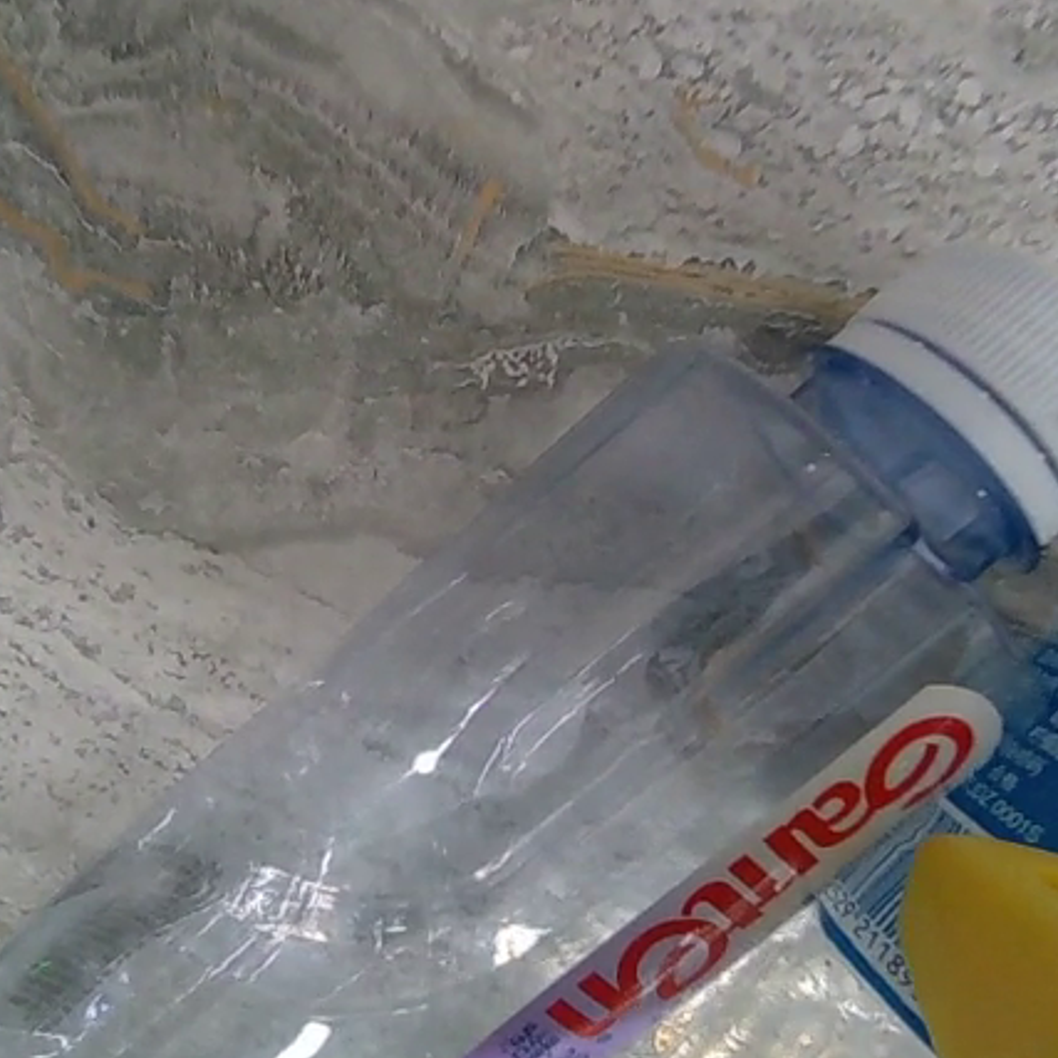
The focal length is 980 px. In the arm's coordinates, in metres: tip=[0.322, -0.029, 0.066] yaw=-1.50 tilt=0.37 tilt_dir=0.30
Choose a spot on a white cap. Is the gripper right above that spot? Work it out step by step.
White cap: at (1039, 387)
Spot straight below the gripper: (454, 739)
Gap right in the picture: about 0.059 m
Gap up in the picture: about 0.048 m
Picture right, in the arm's axes = (cos(yaw), sin(yaw)) = (cos(-1.50), sin(-1.50)) = (0.071, -0.997)
Picture up, in the arm's axes = (-sin(yaw), cos(yaw)) = (0.997, 0.071)
Move = gap right * picture right + gap up * picture up = 0.059 * (0.071, -0.997) + 0.048 * (0.997, 0.071) = (0.052, -0.055) m
Goal = tip + move = (0.322, -0.029) + (0.052, -0.055) = (0.374, -0.084) m
Length of the move = sqrt(0.052^2 + (-0.055)^2) = 0.076 m
Lined up (within 0.02 m)? 0.076 >= 0.02, so no
